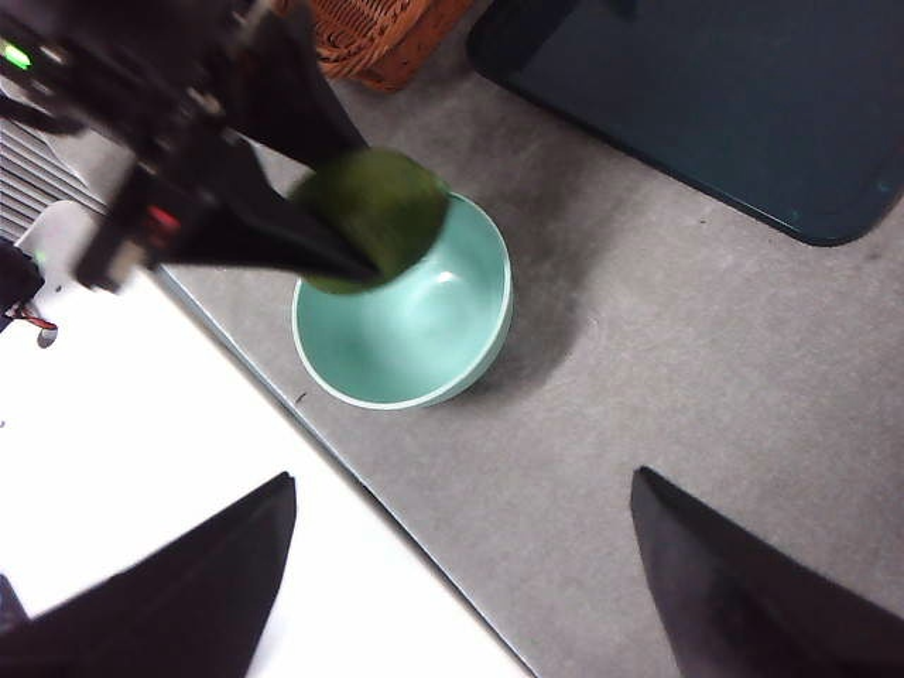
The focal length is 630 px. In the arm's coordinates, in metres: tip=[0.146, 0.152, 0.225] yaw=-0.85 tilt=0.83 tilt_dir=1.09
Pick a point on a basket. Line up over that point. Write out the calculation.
Basket: pixel (375, 43)
Where the gripper would land: (618, 554)
Offset right in the image ≈ -0.104 m
Offset up in the image ≈ 0.274 m
Image right, in the arm's axes = (cos(yaw), sin(yaw)) = (cos(-0.85), sin(-0.85)) = (0.660, -0.751)
Image up, in the arm's axes = (-sin(yaw), cos(yaw)) = (0.751, 0.660)
Move = offset right * image right + offset up * image up = -0.104 * (0.660, -0.751) + 0.274 * (0.751, 0.660) = (0.137, 0.259) m
New position = tip + move = (0.146, 0.152) + (0.137, 0.259) = (0.283, 0.411) m
Distance to move = sqrt(0.137^2 + 0.259^2) = 0.293 m
Lined up before the move (within 0.02 m)? 0.293 >= 0.02, so no
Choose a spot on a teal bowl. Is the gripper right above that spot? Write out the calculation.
Teal bowl: pixel (403, 345)
Where the gripper would land: (618, 554)
Offset right in the image ≈ -0.112 m
Offset up in the image ≈ 0.114 m
Image right, in the arm's axes = (cos(yaw), sin(yaw)) = (cos(-0.85), sin(-0.85)) = (0.660, -0.751)
Image up, in the arm's axes = (-sin(yaw), cos(yaw)) = (0.751, 0.660)
Move = offset right * image right + offset up * image up = -0.112 * (0.660, -0.751) + 0.114 * (0.751, 0.660) = (0.012, 0.159) m
New position = tip + move = (0.146, 0.152) + (0.012, 0.159) = (0.158, 0.311) m
Distance to move = sqrt(0.012^2 + 0.159^2) = 0.159 m
Lined up (within 0.02 m)? 0.159 >= 0.02, so no
